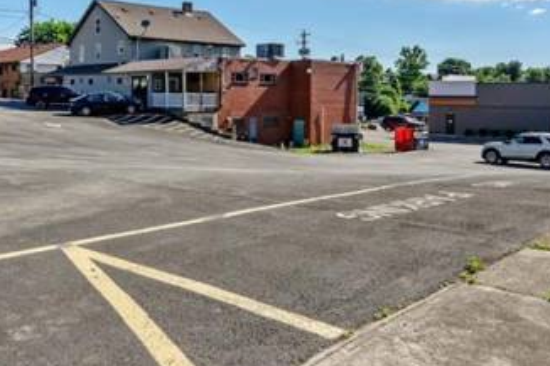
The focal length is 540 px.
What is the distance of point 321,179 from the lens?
50.8 feet

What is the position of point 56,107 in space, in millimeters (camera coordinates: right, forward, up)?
(-16734, 40527, 5964)

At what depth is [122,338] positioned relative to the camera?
4.57m

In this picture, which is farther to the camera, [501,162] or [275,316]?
[501,162]

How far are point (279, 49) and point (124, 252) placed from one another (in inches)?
1519

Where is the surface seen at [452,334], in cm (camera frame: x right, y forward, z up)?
(149, 488, -124)

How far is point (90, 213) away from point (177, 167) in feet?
26.6

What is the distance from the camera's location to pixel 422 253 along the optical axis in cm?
735

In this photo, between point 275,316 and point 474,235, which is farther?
point 474,235

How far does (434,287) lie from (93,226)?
4.86 m

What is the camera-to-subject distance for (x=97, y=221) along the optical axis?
334 inches

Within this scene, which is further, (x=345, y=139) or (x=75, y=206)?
(x=345, y=139)

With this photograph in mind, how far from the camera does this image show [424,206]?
424 inches

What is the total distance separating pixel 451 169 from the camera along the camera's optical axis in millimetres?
24430

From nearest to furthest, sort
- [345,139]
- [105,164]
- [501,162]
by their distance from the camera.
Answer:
[105,164] → [501,162] → [345,139]

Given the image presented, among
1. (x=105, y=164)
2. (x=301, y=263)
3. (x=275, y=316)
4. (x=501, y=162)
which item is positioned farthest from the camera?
(x=501, y=162)

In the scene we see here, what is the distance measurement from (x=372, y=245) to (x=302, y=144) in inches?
1273

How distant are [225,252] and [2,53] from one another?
6697 centimetres

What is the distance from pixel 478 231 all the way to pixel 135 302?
5.56 metres

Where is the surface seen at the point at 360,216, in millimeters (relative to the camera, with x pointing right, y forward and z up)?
(1451, 9590, -511)

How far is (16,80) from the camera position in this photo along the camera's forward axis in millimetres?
58709

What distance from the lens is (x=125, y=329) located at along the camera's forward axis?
15.5ft

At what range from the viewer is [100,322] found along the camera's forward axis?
15.9 ft
